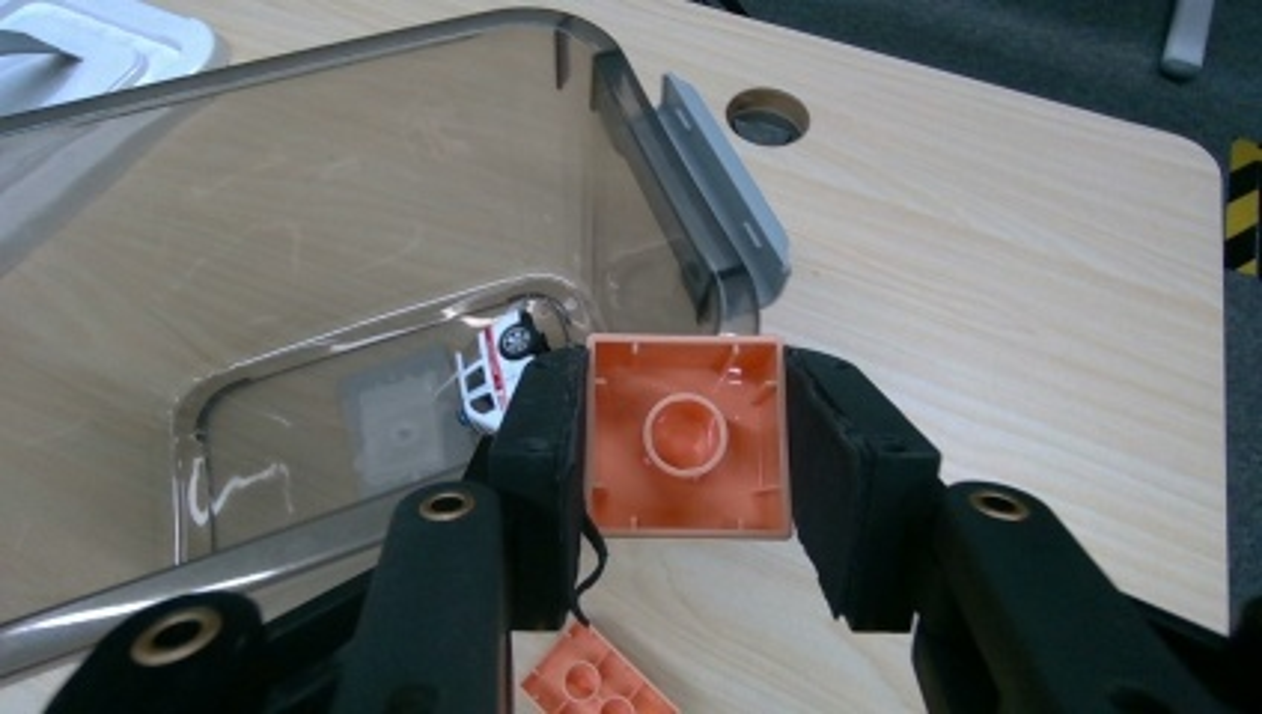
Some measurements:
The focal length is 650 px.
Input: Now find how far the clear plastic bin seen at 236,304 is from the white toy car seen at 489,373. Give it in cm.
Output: Best guess: 12.6 cm.
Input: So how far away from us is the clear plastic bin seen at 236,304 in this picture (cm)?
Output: About 28.5 cm.
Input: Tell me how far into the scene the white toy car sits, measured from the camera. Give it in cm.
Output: Its depth is about 25.5 cm.
